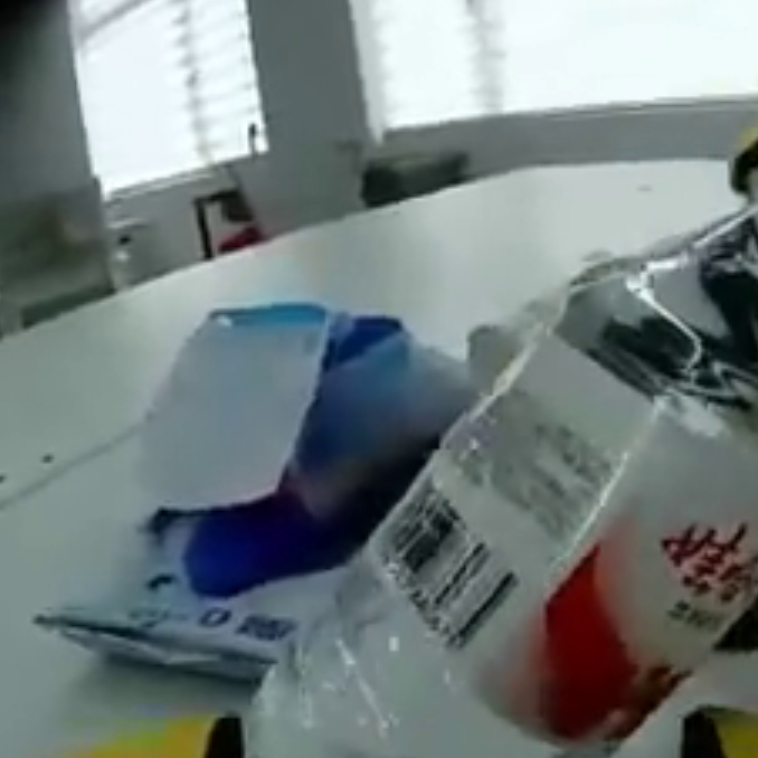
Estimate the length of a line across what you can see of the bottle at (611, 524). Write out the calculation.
Real size ≈ 4.7 cm
Endpoints: (465, 417), (738, 617)
Apparent size = √((738 − 465)² + (617 − 417)²) = 338 px
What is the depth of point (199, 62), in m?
3.352
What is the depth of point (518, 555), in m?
0.089
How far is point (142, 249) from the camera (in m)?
3.222
